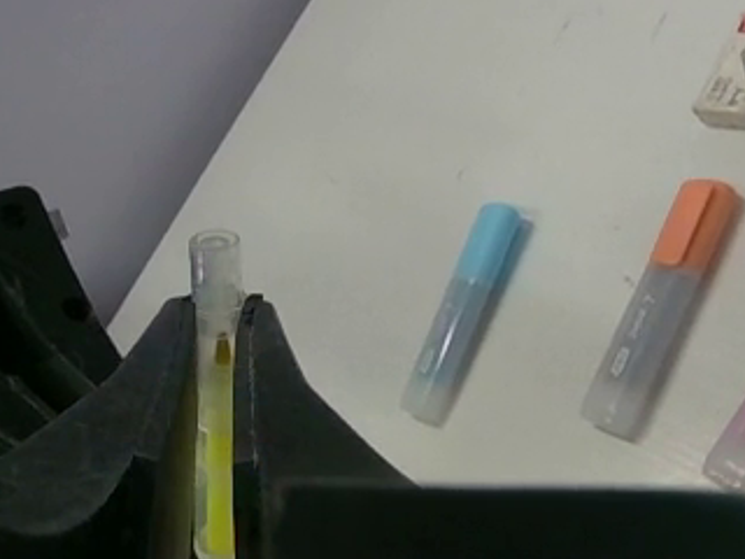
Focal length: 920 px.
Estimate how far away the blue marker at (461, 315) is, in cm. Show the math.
Actual size ≈ 11.7 cm
Edge pixels: (419, 420), (506, 207)
Size in pixels = sqrt((506 - 419)^2 + (420 - 207)^2) = 230 px
Distance from the camera = focal length * actual size / size in pixels = 920 * 11.7 / 230 = 46.8 cm
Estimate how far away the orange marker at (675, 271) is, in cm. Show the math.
Actual size ≈ 11.4 cm
Edge pixels: (606, 429), (715, 182)
Size in pixels = sqrt((715 - 606)^2 + (429 - 182)^2) = 270 px
Distance from the camera = focal length * actual size / size in pixels = 920 * 11.4 / 270 = 38.8 cm
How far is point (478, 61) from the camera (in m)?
0.577
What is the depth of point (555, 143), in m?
0.491
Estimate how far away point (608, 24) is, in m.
0.507
